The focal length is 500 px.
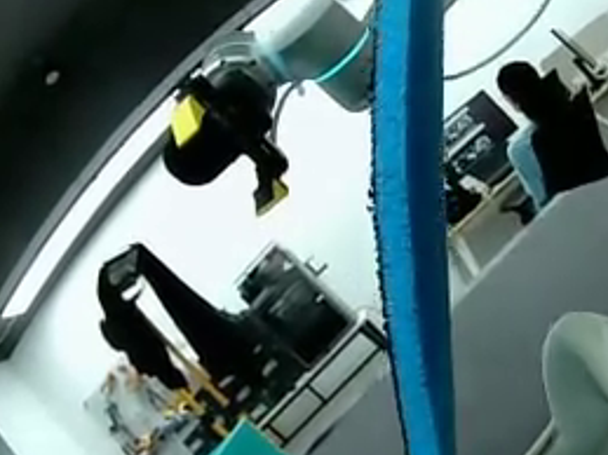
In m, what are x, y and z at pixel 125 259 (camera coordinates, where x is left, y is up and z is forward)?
(0.923, -0.130, 2.434)

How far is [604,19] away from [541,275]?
3469 millimetres

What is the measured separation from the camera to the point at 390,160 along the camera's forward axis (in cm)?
7.6

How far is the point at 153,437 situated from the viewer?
10.413 ft

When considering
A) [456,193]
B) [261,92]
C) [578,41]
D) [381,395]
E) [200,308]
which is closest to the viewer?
[261,92]

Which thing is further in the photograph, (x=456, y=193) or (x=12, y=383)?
(x=12, y=383)

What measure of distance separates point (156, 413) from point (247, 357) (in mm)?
1170

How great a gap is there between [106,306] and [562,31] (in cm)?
340.1

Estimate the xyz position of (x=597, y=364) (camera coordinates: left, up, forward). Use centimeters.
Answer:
(-7.0, -3.2, 10.0)

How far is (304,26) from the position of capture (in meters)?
0.58

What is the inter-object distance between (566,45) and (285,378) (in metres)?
2.85

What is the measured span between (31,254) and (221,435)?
1.74 m

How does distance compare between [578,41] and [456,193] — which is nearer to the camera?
[456,193]

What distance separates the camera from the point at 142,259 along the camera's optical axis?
2.43 metres

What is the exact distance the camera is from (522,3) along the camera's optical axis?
3117mm

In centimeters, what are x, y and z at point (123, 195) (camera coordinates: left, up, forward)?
(131.1, 25.8, 341.3)

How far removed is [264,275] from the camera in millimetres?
2889

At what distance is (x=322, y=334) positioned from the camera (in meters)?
2.71

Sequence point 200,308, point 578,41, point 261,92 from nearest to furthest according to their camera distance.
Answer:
1. point 261,92
2. point 200,308
3. point 578,41

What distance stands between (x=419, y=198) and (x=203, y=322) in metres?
2.46

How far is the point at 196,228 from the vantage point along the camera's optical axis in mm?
3283

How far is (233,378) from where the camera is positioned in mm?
2567

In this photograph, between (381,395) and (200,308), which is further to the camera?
(200,308)
